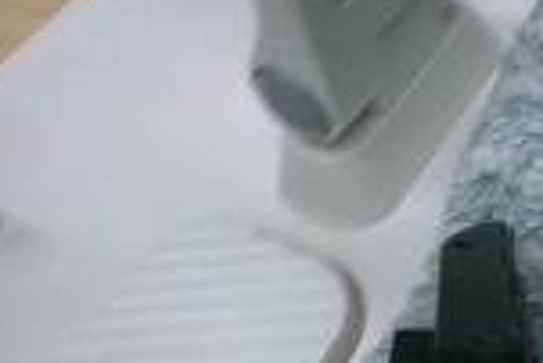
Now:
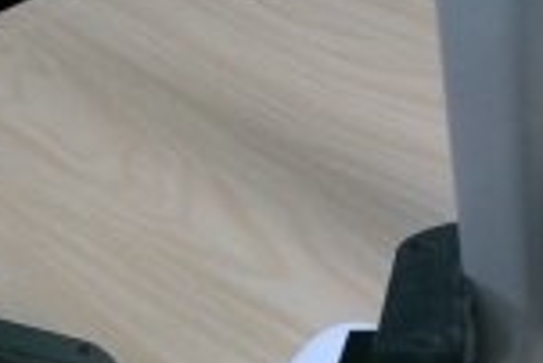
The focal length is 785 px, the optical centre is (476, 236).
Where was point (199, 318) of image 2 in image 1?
out of view
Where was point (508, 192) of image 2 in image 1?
moved
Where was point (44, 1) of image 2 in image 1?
out of view
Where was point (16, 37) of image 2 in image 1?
out of view
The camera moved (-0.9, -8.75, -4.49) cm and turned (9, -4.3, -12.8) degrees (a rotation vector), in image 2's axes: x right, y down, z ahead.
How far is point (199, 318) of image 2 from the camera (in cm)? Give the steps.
In image 1: out of view, so can't triangulate
Depth by eye ≈ 27.4 cm
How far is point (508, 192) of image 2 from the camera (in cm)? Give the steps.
In image 1: it moved, so can't triangulate
Depth by eye ≈ 7.8 cm
